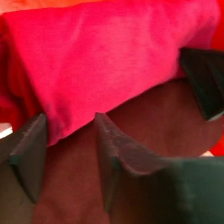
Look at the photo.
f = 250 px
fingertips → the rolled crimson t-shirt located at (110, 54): 57 mm.
